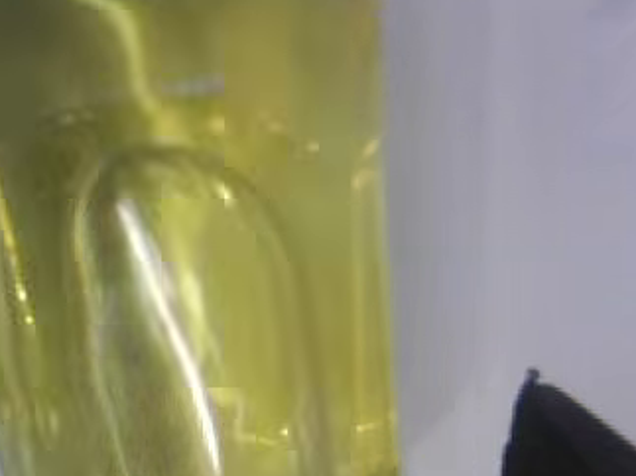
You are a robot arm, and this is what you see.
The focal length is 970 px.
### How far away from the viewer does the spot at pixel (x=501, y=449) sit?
22.1 cm

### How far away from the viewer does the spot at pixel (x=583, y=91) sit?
17.2 cm

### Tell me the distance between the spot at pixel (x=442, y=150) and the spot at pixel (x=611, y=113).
3.0 cm

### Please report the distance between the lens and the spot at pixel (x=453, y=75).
16.8 cm

